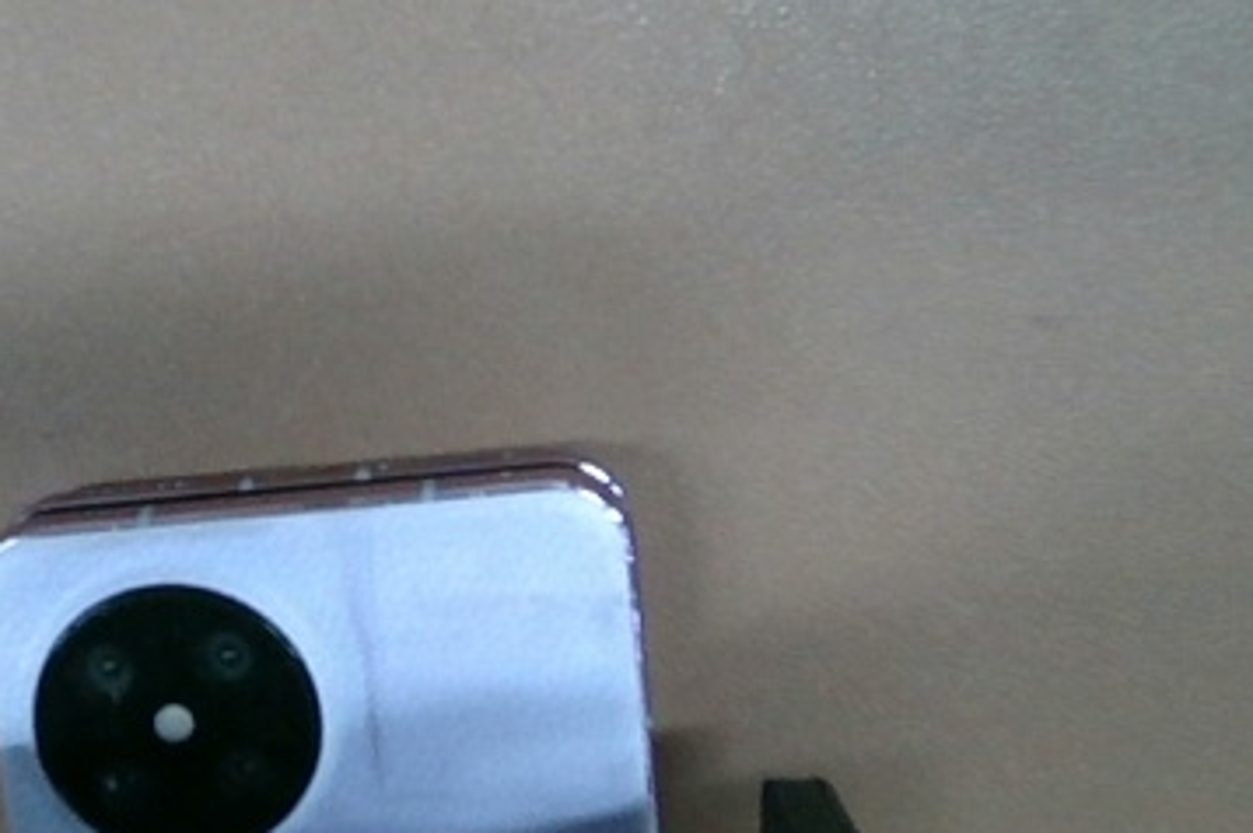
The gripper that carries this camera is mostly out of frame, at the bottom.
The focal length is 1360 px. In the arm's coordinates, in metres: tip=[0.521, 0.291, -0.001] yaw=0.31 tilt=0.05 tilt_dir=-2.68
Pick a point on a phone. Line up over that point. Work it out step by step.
Phone: pixel (323, 712)
Going straight down, the gripper lands at: (363, 806)
Offset right in the picture ≈ -0.003 m
Offset up in the picture ≈ 0.018 m
Picture right, in the arm's axes = (cos(yaw), sin(yaw)) = (cos(0.31), sin(0.31)) = (0.952, 0.305)
Picture up, in the arm's axes = (-sin(yaw), cos(yaw)) = (-0.305, 0.952)
Move = offset right × picture right + offset up × picture up = -0.003 × (0.952, 0.305) + 0.018 × (-0.305, 0.952) = (-0.008, 0.016) m
Target = tip + move = (0.521, 0.291) + (-0.008, 0.016) = (0.513, 0.307) m
Distance to move = √((-0.008)² + 0.016²) = 0.018 m
Lined up to begin with (within 0.02 m)? 0.018 < 0.02, so yes
